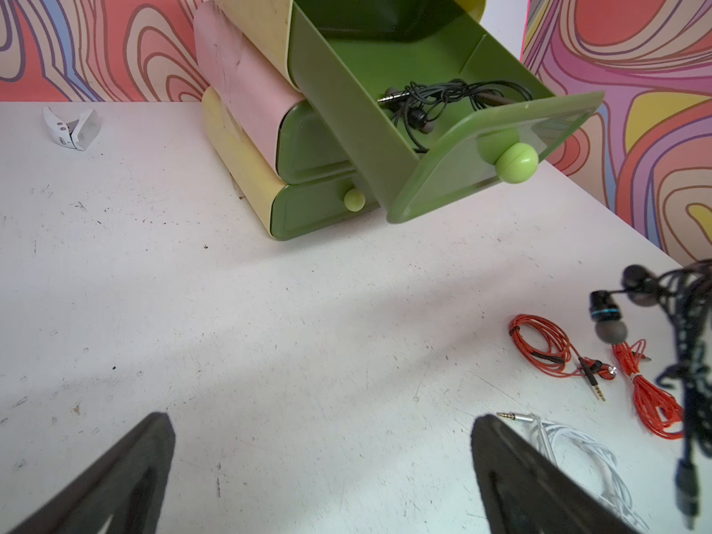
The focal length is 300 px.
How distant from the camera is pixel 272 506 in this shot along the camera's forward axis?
0.193m

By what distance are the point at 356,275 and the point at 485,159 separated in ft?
0.584

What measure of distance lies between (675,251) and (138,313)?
84.8 cm

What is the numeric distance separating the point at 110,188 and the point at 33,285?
0.409 feet

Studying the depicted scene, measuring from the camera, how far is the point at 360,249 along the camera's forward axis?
35.6 cm

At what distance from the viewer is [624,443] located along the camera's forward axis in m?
0.301

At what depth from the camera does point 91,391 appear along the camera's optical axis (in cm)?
19.7

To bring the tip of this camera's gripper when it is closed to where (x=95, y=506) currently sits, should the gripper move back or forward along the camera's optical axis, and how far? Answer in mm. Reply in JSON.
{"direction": "back", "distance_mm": 38}

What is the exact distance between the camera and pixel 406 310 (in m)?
0.322

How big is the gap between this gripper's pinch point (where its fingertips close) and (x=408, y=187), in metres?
0.108

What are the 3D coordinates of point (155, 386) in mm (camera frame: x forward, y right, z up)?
(210, -150, -84)

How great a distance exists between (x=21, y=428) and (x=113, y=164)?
271mm

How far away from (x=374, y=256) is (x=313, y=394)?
16.6 centimetres

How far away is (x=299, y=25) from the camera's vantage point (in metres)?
0.176

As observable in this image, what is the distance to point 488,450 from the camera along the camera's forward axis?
0.305 ft

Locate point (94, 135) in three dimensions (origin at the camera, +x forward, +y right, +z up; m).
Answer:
(0.343, -0.330, 0.154)

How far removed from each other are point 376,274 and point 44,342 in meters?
0.294

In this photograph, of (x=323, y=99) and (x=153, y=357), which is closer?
(x=323, y=99)

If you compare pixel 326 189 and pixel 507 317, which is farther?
pixel 507 317

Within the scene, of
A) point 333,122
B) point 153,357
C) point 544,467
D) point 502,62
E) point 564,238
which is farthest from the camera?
point 564,238

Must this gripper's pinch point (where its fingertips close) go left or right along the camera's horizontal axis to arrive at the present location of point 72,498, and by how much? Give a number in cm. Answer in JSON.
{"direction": "left", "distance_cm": 5.1}

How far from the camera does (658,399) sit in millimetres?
321

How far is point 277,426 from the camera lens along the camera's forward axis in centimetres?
22.1

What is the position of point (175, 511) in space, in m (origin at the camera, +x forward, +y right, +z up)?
(0.176, -0.112, -0.141)

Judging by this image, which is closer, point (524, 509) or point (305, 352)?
point (524, 509)

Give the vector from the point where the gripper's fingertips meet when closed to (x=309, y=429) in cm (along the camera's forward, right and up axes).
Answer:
(13.1, -2.7, -6.7)

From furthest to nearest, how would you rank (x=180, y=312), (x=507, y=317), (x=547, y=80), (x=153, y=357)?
(x=547, y=80)
(x=507, y=317)
(x=180, y=312)
(x=153, y=357)
